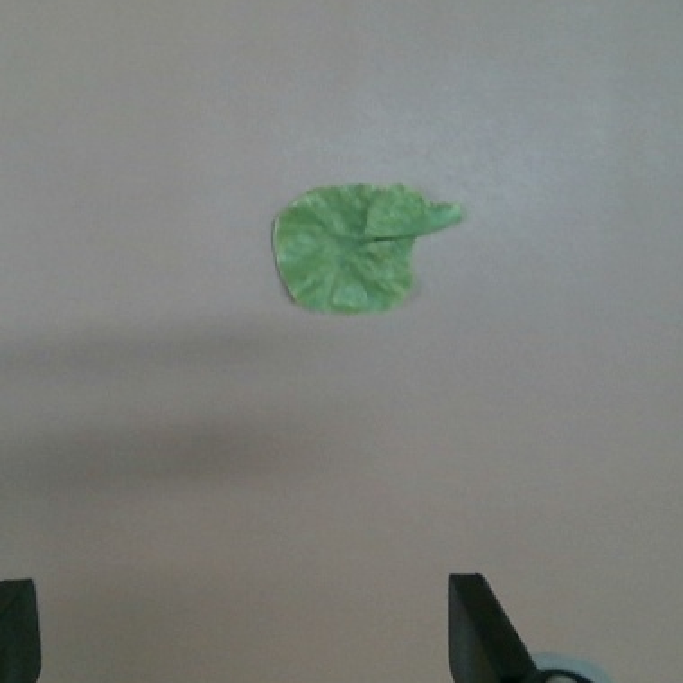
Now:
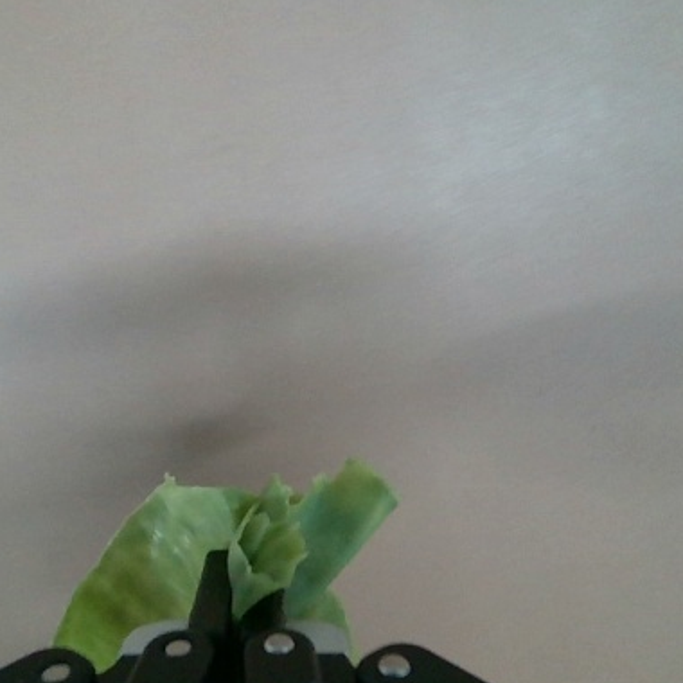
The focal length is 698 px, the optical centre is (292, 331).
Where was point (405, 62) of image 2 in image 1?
[362, 8]
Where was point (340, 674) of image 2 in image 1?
on the gripper
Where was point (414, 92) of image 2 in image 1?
[364, 26]
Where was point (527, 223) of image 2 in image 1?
[412, 110]
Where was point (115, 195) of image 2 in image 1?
[189, 49]
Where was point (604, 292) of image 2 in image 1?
[447, 156]
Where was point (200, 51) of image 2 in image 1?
out of view
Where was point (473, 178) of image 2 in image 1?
[388, 79]
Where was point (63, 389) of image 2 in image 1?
[133, 157]
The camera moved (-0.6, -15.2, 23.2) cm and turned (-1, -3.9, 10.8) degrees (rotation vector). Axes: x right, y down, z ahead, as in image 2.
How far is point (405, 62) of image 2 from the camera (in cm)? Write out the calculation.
Same point in image 1: (362, 8)
Lens distortion: small
Corrected for the turn = (362, 8) rotated by (1, 3.9, -10.8) degrees = (347, -21)
Disparity in y = -21 - 62 = -83 px
Pixels from centre = -21 - 331 = -352 px
Depth = (focal length · move down - pixels from centre · move ahead) / disparity = (698 · (-15.2) - (-352) · 23.2) / (-83) = (-10609.6 - (-8166.4)) / (-83) = -2443.2 / (-83) = 29.4 cm
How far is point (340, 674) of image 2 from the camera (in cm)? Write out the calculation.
Same point in image 1: it moves with the camera, so can't triangulate
Depth by eye ≈ 11.5 cm
